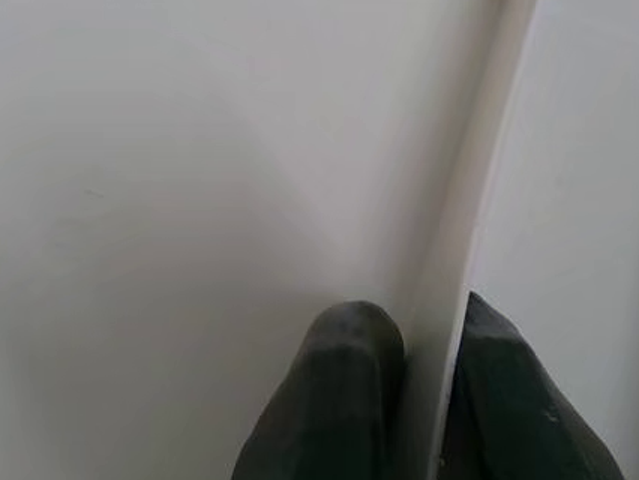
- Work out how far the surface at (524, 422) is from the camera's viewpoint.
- 62 mm
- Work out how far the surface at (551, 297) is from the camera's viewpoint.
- 110 mm
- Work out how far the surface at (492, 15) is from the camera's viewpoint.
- 148 mm
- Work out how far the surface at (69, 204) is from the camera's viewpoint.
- 135 mm
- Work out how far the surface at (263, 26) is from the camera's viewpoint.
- 155 mm
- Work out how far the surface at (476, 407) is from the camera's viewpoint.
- 65 mm
